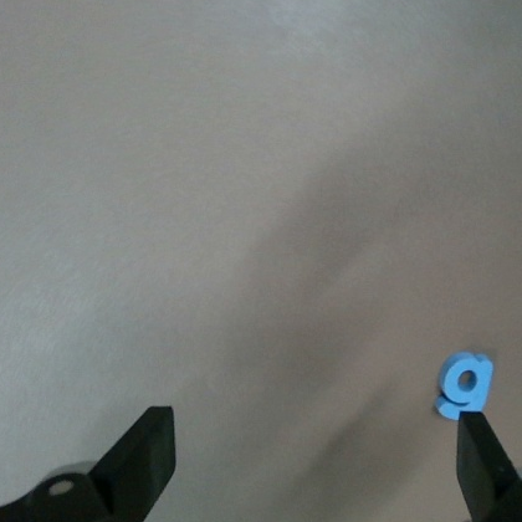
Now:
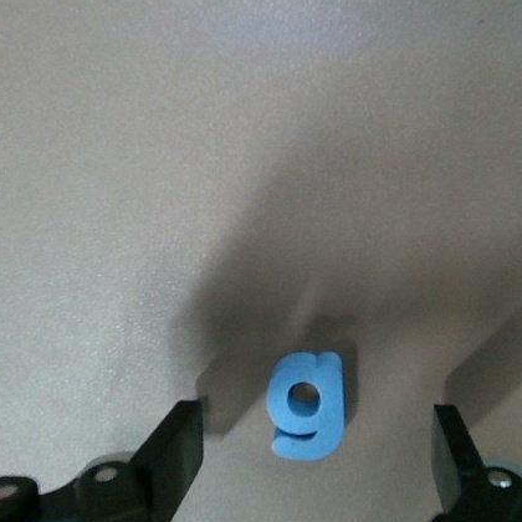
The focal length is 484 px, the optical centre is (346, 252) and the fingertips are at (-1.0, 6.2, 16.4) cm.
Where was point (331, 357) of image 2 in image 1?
[483, 357]
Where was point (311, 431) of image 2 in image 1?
[467, 401]
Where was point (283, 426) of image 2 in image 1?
[450, 397]
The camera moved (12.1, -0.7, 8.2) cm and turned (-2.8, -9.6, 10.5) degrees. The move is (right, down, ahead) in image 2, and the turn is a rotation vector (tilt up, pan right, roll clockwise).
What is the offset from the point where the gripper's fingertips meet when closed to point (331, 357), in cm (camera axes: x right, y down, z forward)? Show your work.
Same point in image 1: (483, 357)
Lens distortion: small
Without the rotation = (483, 357) rotated by (2.8, 9.6, -10.5) degrees = (590, 303)
Disparity in x = 590 - 331 = 259 px
Pixels from centre = 590 - 346 = 244 px
Depth = (focal length * move right - pixels from centre * move ahead) / disparity = (484 * 12.1 - 244 * 8.2) / 259 = (5856.4 - 2000.8) / 259 = 3855.6 / 259 = 14.9 cm
Right of the camera = (x - centre x) * depth / focal length = (331 - 346) * 14.9 / 484 = -0.5 cm
Down from the camera = (y - centre y) * depth / focal length = (357 - 252) * 14.9 / 484 = 3.2 cm
From the fingertips = (right, down, depth) - fingertips = (-0.5, 3.2, 14.9) - (-1.0, 6.2, 16.4) = (0.5, -3.0, -1.5) cm
Between the fingers? no
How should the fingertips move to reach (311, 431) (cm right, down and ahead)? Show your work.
Same point in image 1: (467, 401)
Lens distortion: small
Without the rotation = (467, 401) rotated by (2.8, 9.6, -10.5) degrees = (580, 351)
Disparity in x = 580 - 311 = 269 px
Pixels from centre = 580 - 346 = 234 px
Depth = (focal length * move right - pixels from centre * move ahead) / disparity = (484 * 12.1 - 234 * 8.2) / 269 = (5856.4 - 1918.8) / 269 = 3937.6 / 269 = 14.6 cm
Right of the camera = (x - centre x) * depth / focal length = (311 - 346) * 14.6 / 484 = -1.1 cm
Down from the camera = (y - centre y) * depth / focal length = (431 - 252) * 14.6 / 484 = 5.4 cm
From the fingertips = (right, down, depth) - fingertips = (-1.1, 5.4, 14.6) - (-1.0, 6.2, 16.4) = (-0.1, -0.8, -1.8) cm
Between the fingers? yes
